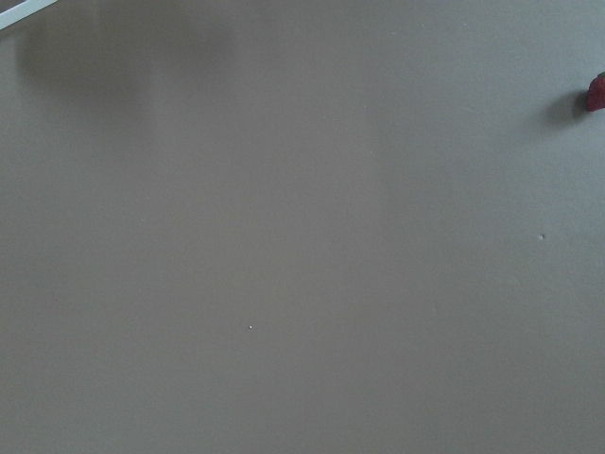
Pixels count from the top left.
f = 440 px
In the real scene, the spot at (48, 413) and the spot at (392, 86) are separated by 0.41 m, point to point.
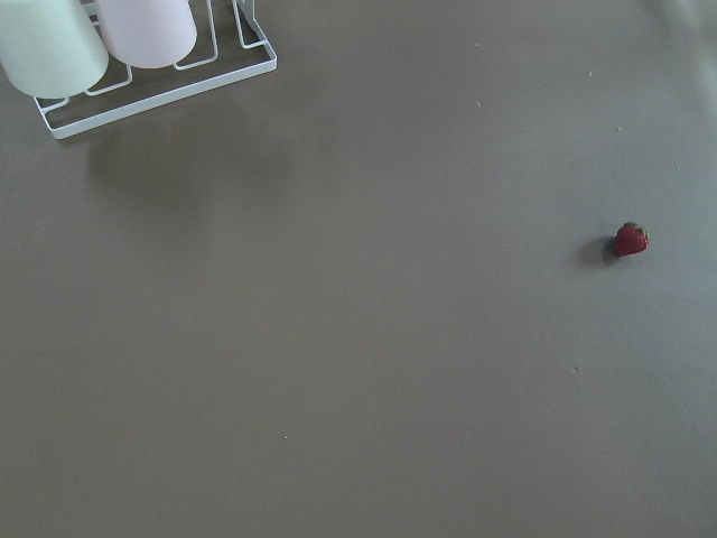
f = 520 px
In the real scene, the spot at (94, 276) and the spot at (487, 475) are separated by 0.38 m, point to point.
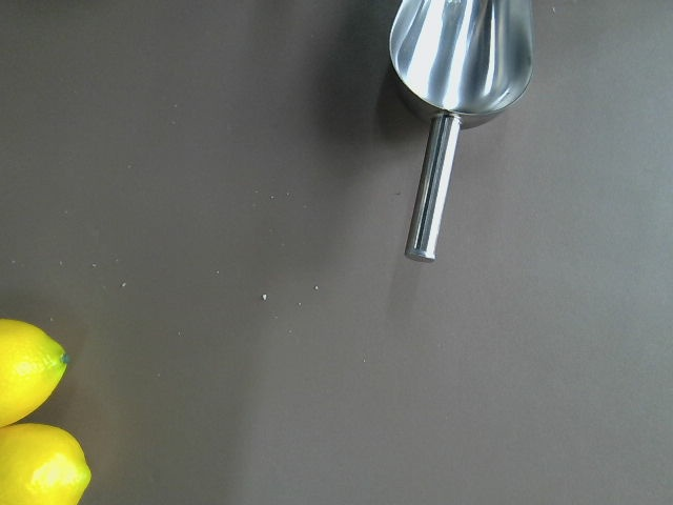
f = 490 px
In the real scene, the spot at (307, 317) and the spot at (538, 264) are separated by 0.17 m, point to point.
